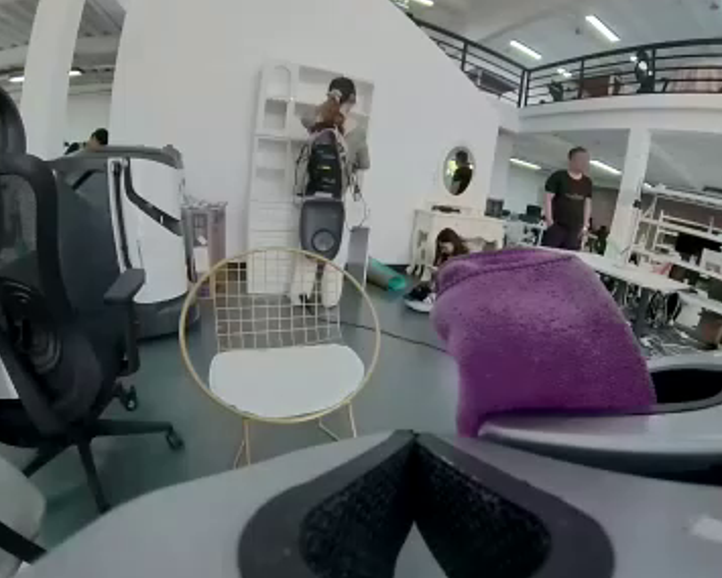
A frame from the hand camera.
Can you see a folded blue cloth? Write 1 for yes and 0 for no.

0

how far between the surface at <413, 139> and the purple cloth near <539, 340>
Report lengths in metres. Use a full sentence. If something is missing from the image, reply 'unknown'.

Going straight from the surface at <413, 139> to the purple cloth near <539, 340> covers 3.23 m.

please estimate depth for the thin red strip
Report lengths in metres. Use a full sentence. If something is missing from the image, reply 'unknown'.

unknown

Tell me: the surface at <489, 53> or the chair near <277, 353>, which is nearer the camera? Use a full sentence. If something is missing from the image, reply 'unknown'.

The nearer to the camera, of the surface at <489, 53> and the chair near <277, 353>, is the chair near <277, 353>.

